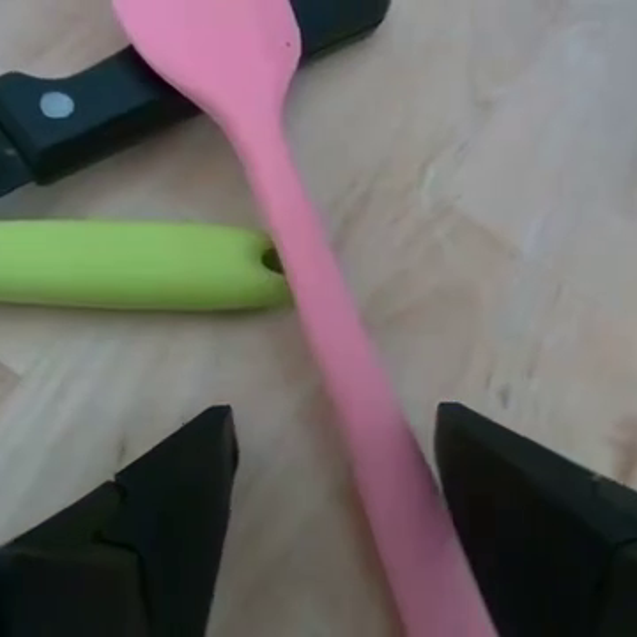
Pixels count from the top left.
gap between jaw tips and the green utensil at [59, 266] in centimetres? Number only.
5.8

Where is the pink spatula at [305, 266] relative to my fingertips, in my own frame in centimetres? Number only. Positive means left and down and forward.
[0.5, -3.4, -1.2]

